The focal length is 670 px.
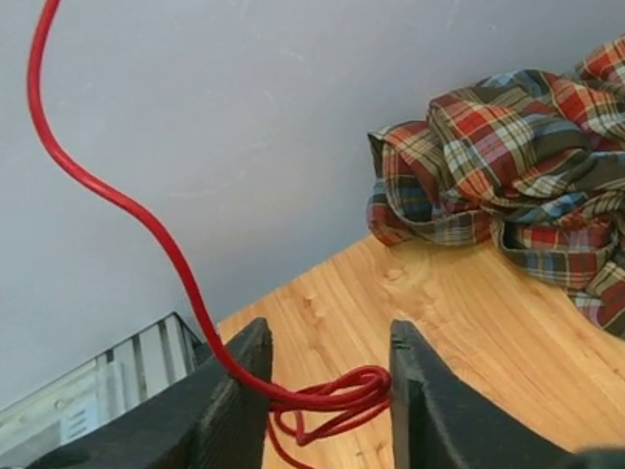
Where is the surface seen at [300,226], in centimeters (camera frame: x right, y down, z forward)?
(-1.0, -0.7, 66.3)

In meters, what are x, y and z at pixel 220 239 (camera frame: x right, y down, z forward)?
(-0.087, 0.005, 0.647)

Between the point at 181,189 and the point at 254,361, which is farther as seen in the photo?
the point at 181,189

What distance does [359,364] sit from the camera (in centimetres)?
52.7

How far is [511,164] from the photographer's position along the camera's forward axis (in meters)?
0.501

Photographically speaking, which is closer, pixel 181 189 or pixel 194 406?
pixel 194 406

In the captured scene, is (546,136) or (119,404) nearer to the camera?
(546,136)

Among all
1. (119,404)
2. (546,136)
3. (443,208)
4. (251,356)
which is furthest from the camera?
(119,404)

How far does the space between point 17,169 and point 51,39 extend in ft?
0.369

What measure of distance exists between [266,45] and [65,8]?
156 mm

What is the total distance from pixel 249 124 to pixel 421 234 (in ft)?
0.592

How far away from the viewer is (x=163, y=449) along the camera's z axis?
0.252 feet

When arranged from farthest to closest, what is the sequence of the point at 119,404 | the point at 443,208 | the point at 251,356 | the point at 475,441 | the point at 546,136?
1. the point at 119,404
2. the point at 443,208
3. the point at 546,136
4. the point at 251,356
5. the point at 475,441

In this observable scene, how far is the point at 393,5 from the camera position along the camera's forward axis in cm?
57.7

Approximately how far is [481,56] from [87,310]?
44.7 centimetres

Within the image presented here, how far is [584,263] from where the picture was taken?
1.527 feet

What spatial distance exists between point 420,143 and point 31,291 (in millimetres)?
375

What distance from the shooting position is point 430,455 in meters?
0.074

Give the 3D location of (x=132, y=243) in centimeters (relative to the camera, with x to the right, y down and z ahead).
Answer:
(-16.4, 0.9, 62.6)

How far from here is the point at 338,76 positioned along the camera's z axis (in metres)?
0.596

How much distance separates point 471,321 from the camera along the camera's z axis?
0.509 metres

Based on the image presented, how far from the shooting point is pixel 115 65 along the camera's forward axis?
1.775 ft

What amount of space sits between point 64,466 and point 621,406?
0.411 meters
